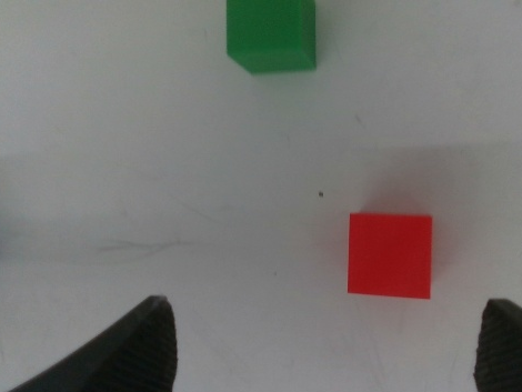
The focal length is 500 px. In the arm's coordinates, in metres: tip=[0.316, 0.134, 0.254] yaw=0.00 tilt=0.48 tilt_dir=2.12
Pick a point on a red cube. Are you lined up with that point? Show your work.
Red cube: pixel (391, 254)
Where the gripper would land: (393, 269)
Offset right in the picture ≈ -0.001 m
Offset up in the picture ≈ 0.008 m
Picture right, in the arm's axes = (cos(yaw), sin(yaw)) = (cos(0.00), sin(0.00)) = (1.000, 0.000)
Picture up, in the arm's axes = (-sin(yaw), cos(yaw)) = (0.000, 1.000)
Move = offset right * picture right + offset up * picture up = -0.001 * (1.000, 0.000) + 0.008 * (0.000, 1.000) = (-0.001, 0.008) m
Target = tip + move = (0.316, 0.134) + (-0.001, 0.008) = (0.315, 0.142) m
Distance to move = sqrt((-0.001)^2 + 0.008^2) = 0.008 m
Lined up (within 0.02 m)? 0.008 < 0.02, so yes
